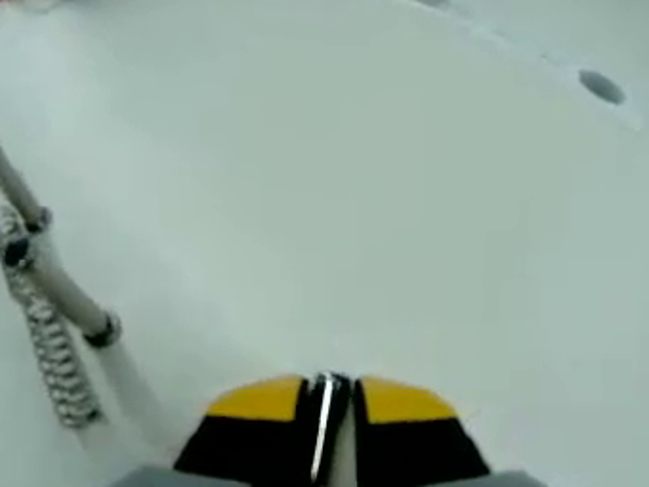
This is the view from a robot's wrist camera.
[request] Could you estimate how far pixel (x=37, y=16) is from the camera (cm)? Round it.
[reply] Approximately 31 cm
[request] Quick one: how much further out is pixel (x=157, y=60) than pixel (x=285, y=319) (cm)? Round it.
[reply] Approximately 9 cm
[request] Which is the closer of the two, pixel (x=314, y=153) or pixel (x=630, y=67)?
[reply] Pixel (x=314, y=153)
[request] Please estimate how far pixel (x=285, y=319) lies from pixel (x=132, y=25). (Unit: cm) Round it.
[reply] Approximately 28 cm
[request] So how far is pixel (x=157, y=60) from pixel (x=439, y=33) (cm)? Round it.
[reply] Approximately 21 cm
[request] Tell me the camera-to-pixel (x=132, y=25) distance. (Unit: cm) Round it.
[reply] Approximately 27 cm
